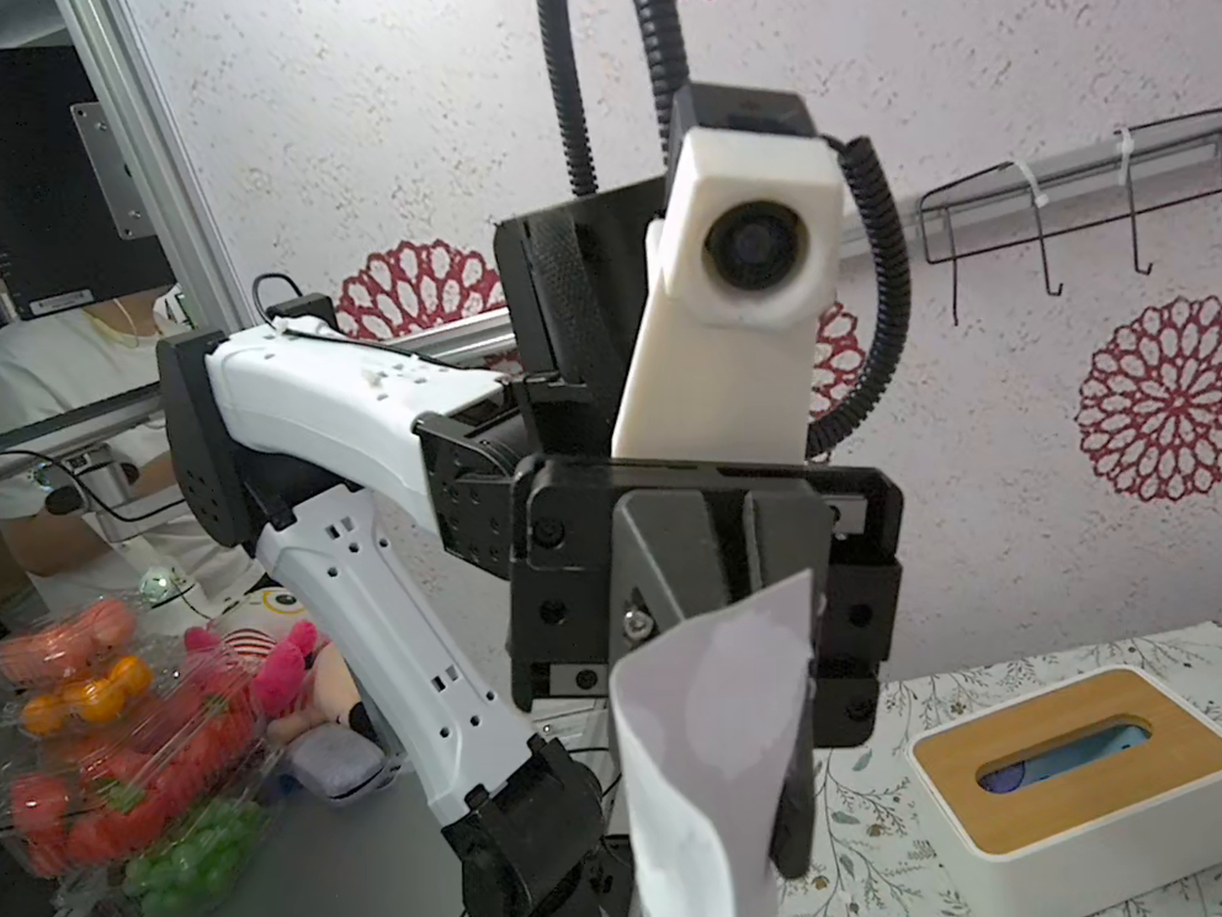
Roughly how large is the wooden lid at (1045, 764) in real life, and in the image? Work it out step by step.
Actual size: about 16.8 cm
Endpoints: (947, 803), (1186, 710)
Size in the image = sqrt((1186 - 947)^2 + (803 - 710)^2) = 256 px
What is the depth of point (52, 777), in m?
0.678
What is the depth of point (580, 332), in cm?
26.1
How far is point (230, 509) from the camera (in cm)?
44.7
